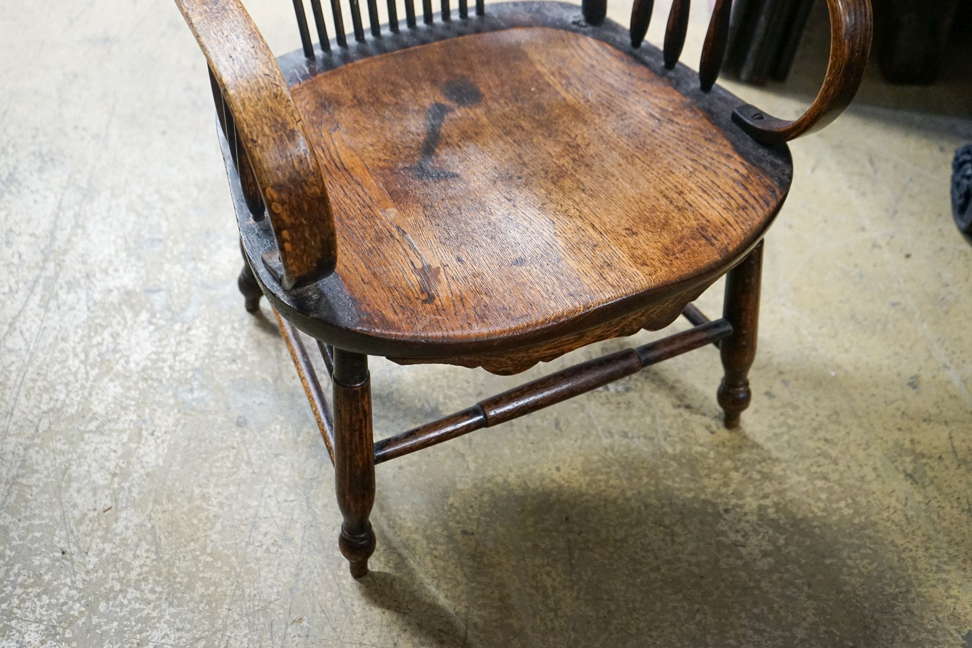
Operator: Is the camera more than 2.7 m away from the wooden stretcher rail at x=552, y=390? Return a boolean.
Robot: false
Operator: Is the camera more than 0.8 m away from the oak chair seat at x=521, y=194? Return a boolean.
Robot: true
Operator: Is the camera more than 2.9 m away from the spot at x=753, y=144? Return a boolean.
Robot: false
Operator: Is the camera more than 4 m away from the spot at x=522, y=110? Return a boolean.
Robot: false
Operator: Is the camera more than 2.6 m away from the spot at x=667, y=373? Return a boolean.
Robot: false
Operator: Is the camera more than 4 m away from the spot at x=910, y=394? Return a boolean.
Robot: false
